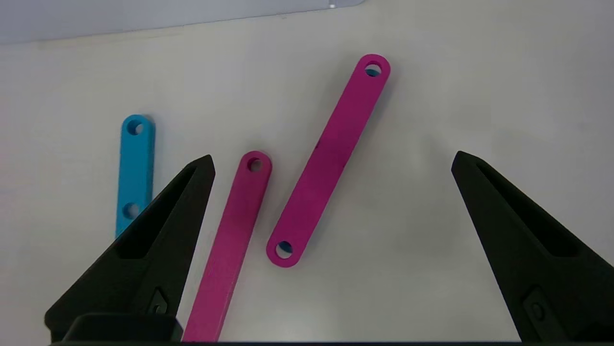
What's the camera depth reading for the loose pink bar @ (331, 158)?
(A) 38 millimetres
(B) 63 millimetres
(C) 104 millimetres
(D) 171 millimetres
(D) 171 millimetres
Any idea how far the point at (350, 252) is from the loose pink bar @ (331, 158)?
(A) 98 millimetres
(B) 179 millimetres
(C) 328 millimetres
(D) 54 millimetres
(D) 54 millimetres
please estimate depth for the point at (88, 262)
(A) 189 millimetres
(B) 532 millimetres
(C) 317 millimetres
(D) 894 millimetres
(A) 189 millimetres
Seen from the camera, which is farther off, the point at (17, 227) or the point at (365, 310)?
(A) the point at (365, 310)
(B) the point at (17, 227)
(B) the point at (17, 227)
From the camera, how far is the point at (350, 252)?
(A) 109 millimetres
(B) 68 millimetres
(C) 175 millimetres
(C) 175 millimetres
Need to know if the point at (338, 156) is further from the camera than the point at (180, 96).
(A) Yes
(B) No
(B) No
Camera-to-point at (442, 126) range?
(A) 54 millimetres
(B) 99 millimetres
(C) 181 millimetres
(C) 181 millimetres
